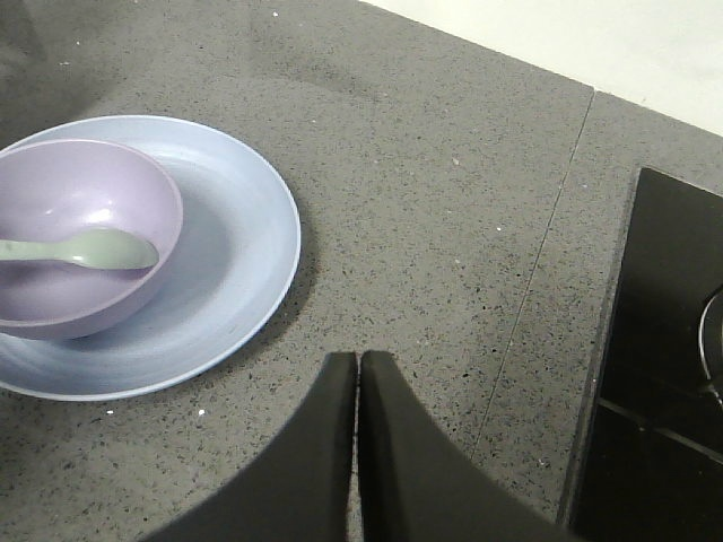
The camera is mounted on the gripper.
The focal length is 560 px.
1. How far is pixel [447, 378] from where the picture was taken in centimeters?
34.5 centimetres.
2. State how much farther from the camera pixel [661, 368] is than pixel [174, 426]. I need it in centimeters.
7.3 centimetres.
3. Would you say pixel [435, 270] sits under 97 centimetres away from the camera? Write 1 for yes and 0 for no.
1
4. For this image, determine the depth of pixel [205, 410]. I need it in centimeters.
30.8 centimetres.
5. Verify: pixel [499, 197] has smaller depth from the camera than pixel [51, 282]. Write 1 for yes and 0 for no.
0
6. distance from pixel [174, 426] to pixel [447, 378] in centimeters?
16.0 centimetres.
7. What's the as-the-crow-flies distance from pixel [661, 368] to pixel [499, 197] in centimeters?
17.2 centimetres.
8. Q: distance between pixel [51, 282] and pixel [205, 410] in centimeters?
12.8 centimetres.
